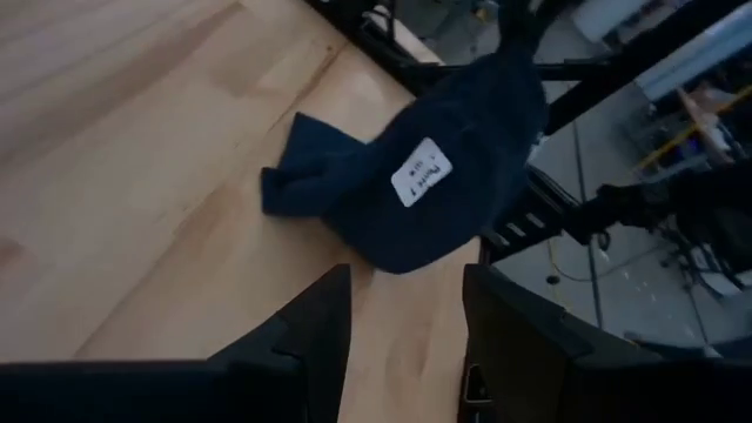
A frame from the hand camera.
Work out the camera-relative left/right, up/down and forward/back move that takes the cloth at (482, 116) to the spot where the white tag at (427, 166) is.
A) left by 1.5 inches, up by 1.3 inches and forward by 1.1 inches
B) right by 1.5 inches, up by 1.3 inches and forward by 1.1 inches
C) right by 1.5 inches, down by 1.3 inches and forward by 1.1 inches
D) left by 1.5 inches, down by 1.3 inches and forward by 1.1 inches
=> D
Is the white tag more than 0.7 inches wide?
A) No
B) Yes
=> B
